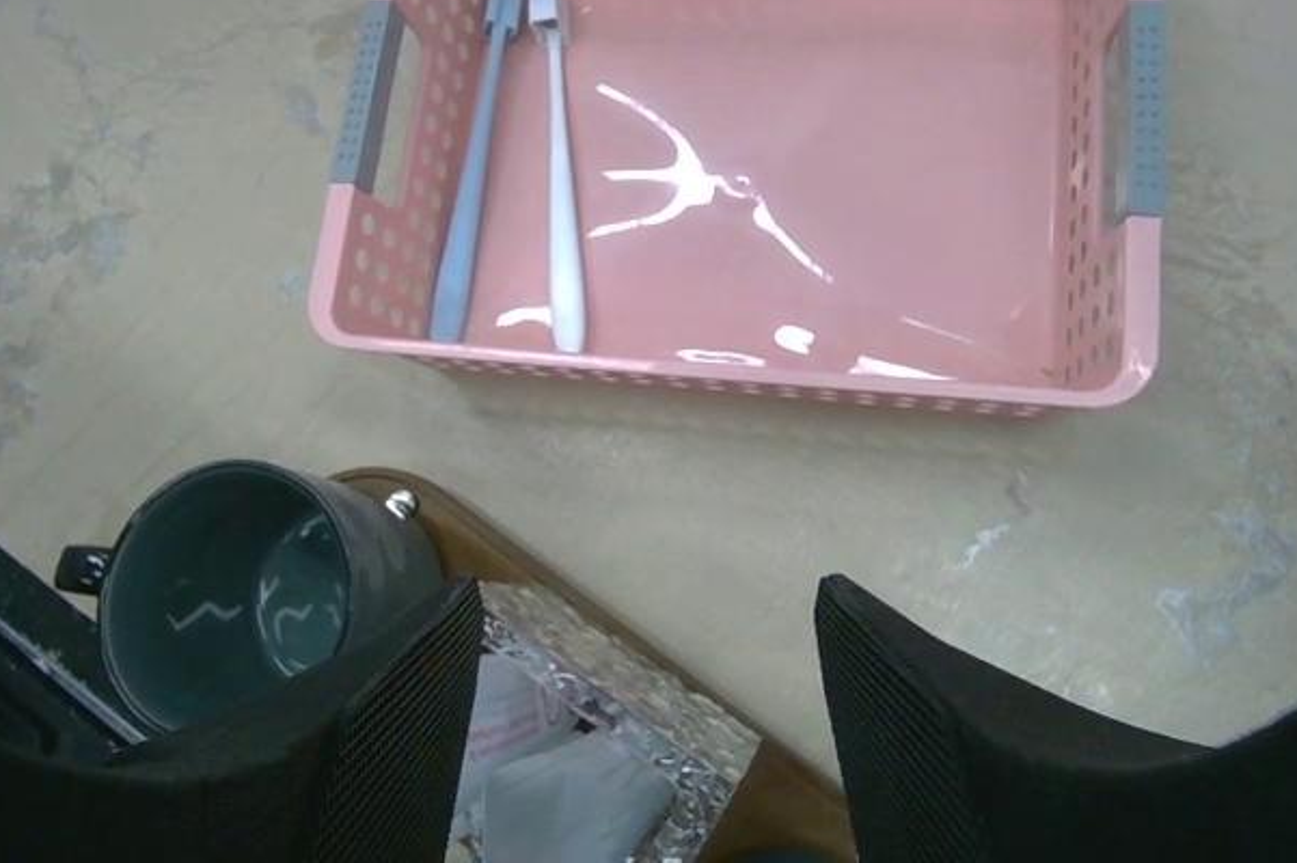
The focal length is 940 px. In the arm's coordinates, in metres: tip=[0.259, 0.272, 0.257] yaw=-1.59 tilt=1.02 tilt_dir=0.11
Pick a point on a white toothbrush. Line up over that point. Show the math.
White toothbrush: pixel (549, 16)
Going straight down, the gripper lands at: (773, 608)
Gap right in the image: about -0.090 m
Gap up in the image: about 0.263 m
Image right, in the arm's axes = (cos(yaw), sin(yaw)) = (cos(-1.59), sin(-1.59)) = (-0.019, -1.000)
Image up, in the arm's axes = (-sin(yaw), cos(yaw)) = (1.000, -0.019)
Move = gap right * image right + gap up * image up = -0.090 * (-0.019, -1.000) + 0.263 * (1.000, -0.019) = (0.265, 0.085) m
New position = tip + move = (0.259, 0.272) + (0.265, 0.085) = (0.524, 0.357) m
Distance to move = sqrt(0.265^2 + 0.085^2) = 0.278 m
Lined up to begin with (within 0.02 m)? 0.278 >= 0.02, so no
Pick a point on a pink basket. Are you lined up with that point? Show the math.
Pink basket: pixel (866, 87)
Going straight down, the gripper lands at: (773, 608)
Gap right in the image: about 0.051 m
Gap up in the image: about 0.225 m
Image right, in the arm's axes = (cos(yaw), sin(yaw)) = (cos(-1.59), sin(-1.59)) = (-0.019, -1.000)
Image up, in the arm's axes = (-sin(yaw), cos(yaw)) = (1.000, -0.019)
Move = gap right * image right + gap up * image up = 0.051 * (-0.019, -1.000) + 0.225 * (1.000, -0.019) = (0.224, -0.055) m
New position = tip + move = (0.259, 0.272) + (0.224, -0.055) = (0.483, 0.217) m
Distance to move = sqrt(0.224^2 + (-0.055)^2) = 0.231 m
Lined up (within 0.02 m)? 0.231 >= 0.02, so no
